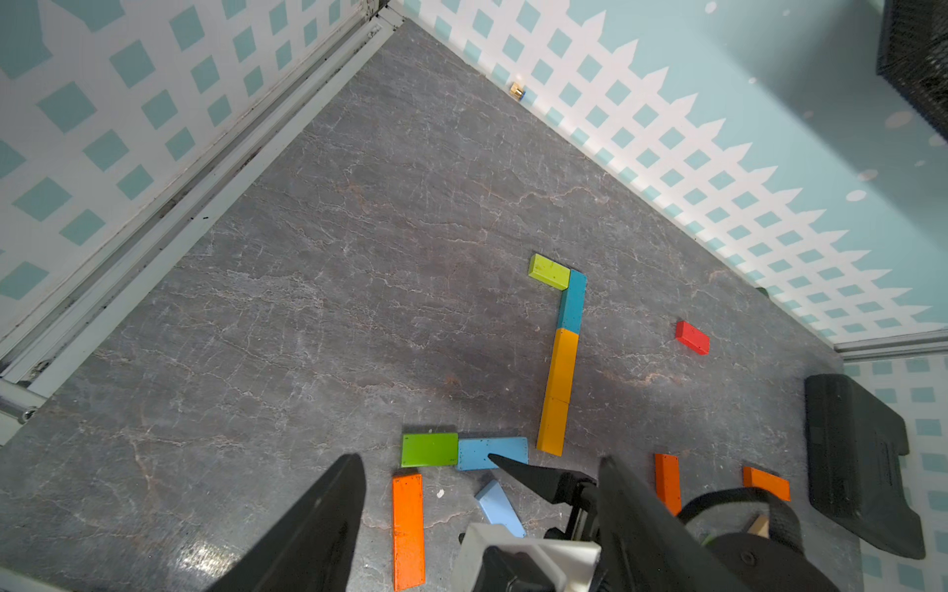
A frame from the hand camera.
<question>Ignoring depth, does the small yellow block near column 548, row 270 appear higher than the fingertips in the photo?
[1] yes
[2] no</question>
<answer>1</answer>
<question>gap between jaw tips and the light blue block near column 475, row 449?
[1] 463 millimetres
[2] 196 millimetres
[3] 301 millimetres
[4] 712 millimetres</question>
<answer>3</answer>
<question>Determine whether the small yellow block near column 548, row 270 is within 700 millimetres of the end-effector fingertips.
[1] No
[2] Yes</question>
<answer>2</answer>
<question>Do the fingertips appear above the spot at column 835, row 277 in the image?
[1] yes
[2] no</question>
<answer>2</answer>
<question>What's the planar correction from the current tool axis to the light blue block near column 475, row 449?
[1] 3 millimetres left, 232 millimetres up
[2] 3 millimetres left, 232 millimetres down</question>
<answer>2</answer>
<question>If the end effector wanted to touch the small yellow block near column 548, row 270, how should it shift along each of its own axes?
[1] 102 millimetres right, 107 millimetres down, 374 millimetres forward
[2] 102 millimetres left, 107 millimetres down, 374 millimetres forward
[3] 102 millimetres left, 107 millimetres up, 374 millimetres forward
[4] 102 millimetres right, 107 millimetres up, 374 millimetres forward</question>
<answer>1</answer>
